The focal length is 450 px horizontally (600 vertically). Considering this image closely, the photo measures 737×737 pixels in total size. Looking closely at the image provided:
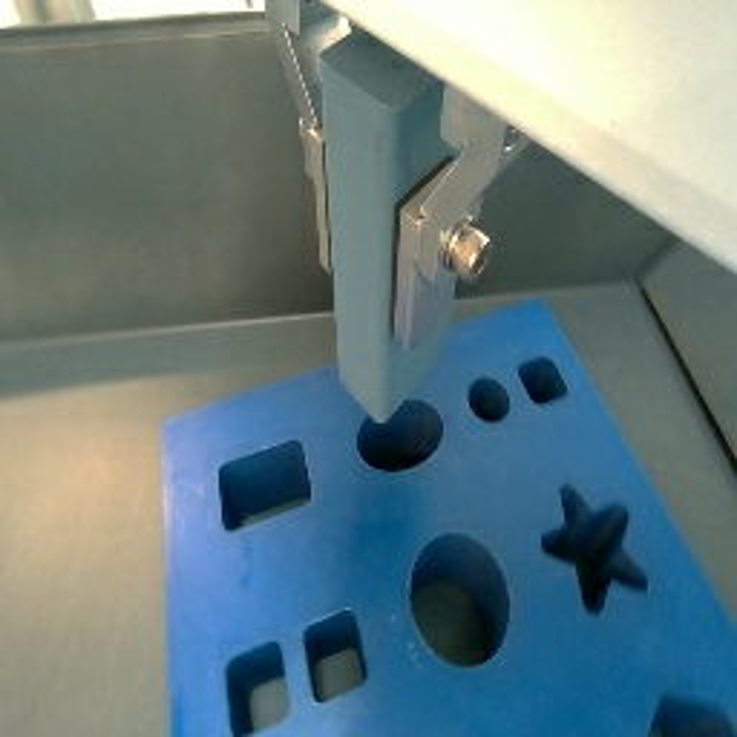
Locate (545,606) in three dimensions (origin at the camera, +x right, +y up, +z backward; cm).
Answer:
(7.9, -7.6, -19.1)

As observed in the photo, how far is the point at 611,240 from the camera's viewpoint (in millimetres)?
329

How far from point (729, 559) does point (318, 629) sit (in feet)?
0.762

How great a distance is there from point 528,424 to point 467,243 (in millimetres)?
140

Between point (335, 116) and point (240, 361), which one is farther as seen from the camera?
point (240, 361)

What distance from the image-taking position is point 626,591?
193 mm

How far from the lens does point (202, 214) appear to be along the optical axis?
0.980 feet

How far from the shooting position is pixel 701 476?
0.274 metres

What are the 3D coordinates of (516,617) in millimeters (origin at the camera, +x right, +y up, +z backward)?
(66, -79, -189)

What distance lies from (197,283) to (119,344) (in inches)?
2.68

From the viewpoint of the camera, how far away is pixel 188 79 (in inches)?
10.37

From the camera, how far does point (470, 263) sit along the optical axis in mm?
116

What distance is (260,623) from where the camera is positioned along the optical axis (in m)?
0.189

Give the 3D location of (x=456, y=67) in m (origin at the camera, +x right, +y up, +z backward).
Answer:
(0.016, 0.038, -0.075)

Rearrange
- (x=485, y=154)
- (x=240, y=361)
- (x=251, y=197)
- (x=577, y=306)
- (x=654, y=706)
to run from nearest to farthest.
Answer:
(x=485, y=154)
(x=654, y=706)
(x=251, y=197)
(x=240, y=361)
(x=577, y=306)

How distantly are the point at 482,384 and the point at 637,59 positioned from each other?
195 mm

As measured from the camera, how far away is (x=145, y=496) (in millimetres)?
270

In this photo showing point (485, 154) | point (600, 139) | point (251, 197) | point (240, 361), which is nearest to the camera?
point (600, 139)

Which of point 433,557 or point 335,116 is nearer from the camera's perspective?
point 335,116

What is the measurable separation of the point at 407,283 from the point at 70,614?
23.2cm

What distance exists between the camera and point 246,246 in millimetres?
311

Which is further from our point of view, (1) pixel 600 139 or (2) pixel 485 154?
(2) pixel 485 154

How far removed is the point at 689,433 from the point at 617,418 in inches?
1.76
